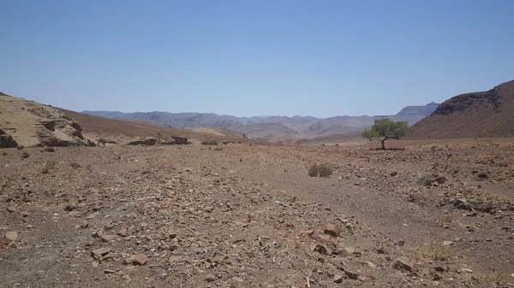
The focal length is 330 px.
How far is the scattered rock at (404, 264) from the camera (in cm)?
584.0
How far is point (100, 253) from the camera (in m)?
5.773
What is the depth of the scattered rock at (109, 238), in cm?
635.9
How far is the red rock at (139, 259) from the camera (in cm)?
548.8
